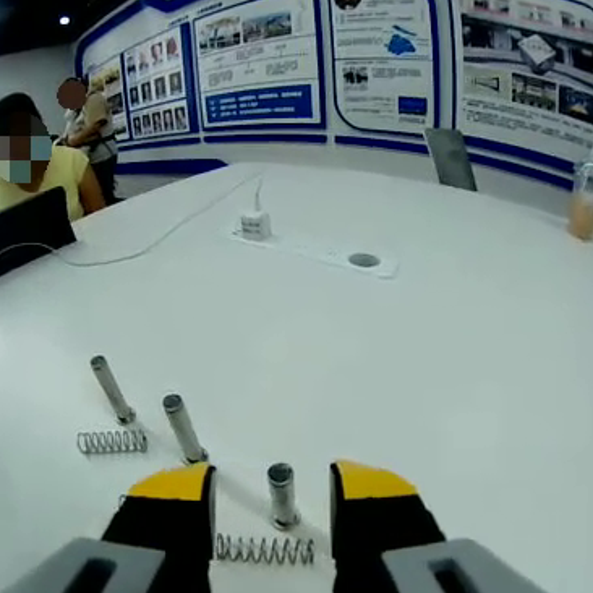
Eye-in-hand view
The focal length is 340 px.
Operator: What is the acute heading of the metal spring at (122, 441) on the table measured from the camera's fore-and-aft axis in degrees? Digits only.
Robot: 80
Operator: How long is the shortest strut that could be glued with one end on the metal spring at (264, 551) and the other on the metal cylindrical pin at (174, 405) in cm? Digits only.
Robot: 5.2
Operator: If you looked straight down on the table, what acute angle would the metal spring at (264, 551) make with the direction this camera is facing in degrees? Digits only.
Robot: 89
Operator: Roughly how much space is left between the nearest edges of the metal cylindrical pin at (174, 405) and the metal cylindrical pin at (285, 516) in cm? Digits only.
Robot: 6.0
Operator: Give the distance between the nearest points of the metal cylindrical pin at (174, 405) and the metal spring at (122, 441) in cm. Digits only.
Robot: 3.5
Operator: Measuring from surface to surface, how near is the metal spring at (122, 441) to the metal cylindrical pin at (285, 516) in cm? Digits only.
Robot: 10.3
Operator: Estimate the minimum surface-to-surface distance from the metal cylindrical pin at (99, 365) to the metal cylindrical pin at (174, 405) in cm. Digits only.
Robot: 5.7
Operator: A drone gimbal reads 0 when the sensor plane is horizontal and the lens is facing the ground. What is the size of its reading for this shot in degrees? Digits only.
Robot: 59
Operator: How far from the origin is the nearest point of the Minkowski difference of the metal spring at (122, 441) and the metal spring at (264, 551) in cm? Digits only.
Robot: 8.6
